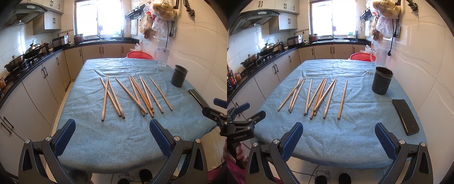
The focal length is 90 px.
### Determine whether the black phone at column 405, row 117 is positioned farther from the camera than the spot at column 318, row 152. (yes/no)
Yes.

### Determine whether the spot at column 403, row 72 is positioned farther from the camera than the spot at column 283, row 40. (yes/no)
No.

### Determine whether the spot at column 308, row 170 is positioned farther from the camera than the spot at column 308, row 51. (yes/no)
No.

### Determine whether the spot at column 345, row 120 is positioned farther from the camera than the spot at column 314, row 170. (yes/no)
No.

